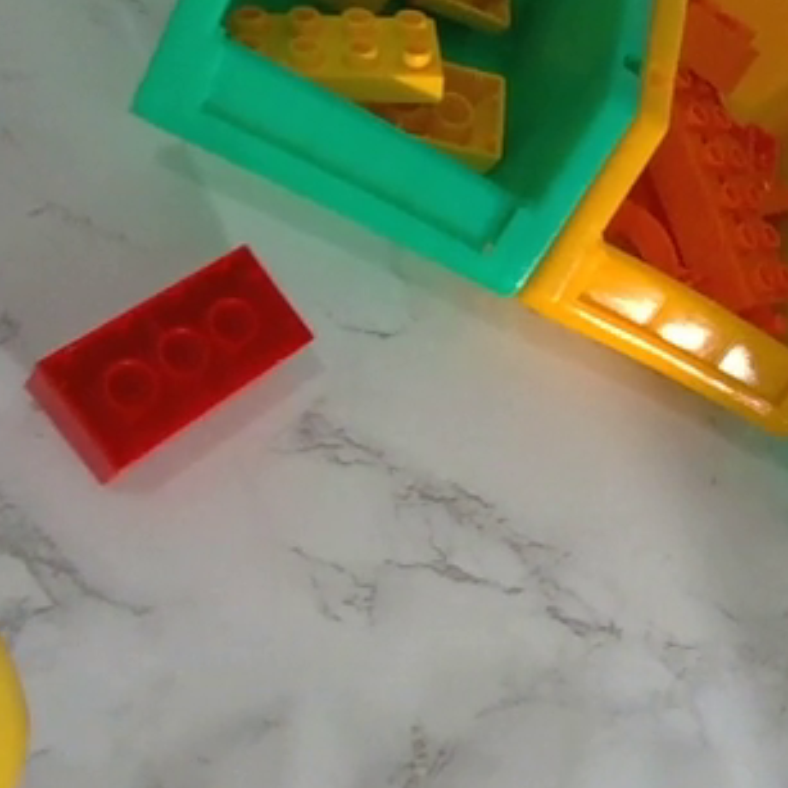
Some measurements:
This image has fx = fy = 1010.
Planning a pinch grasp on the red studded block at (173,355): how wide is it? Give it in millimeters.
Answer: 31 millimeters, roughly.
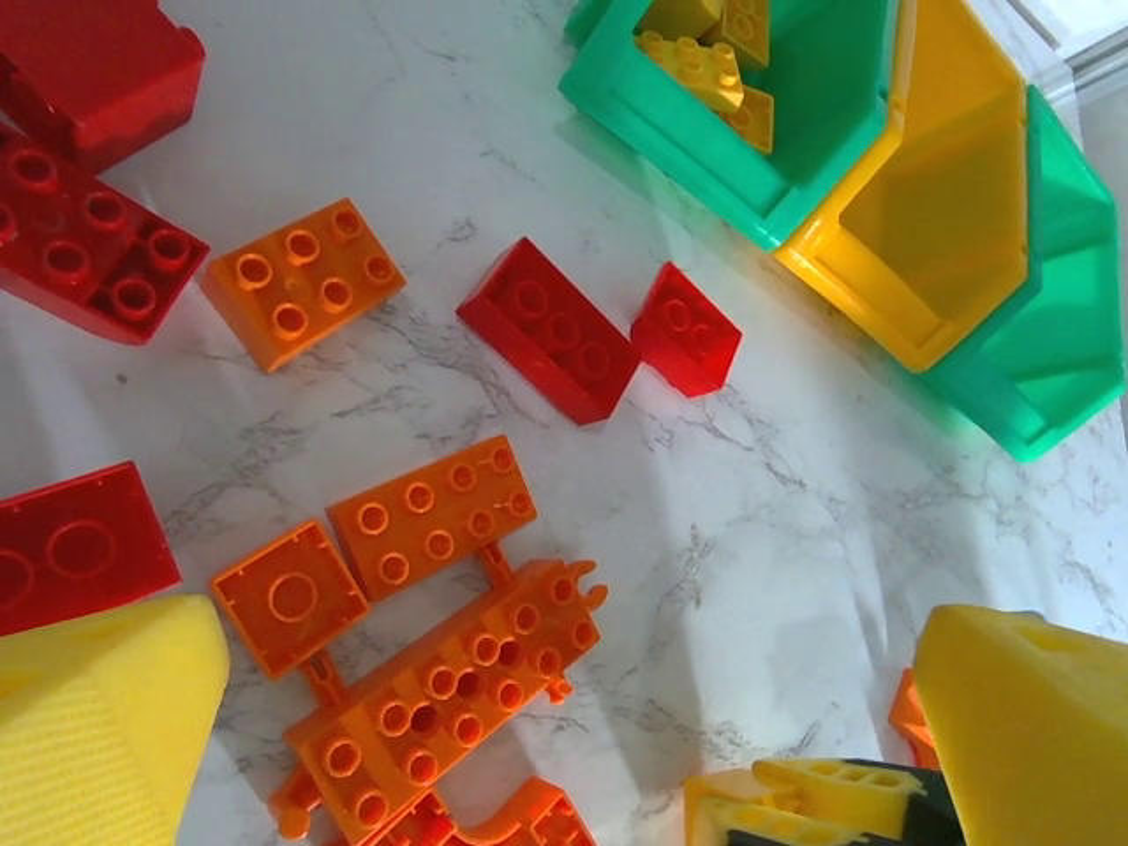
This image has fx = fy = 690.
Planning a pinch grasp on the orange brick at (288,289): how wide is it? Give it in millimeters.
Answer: 31 millimeters, roughly.
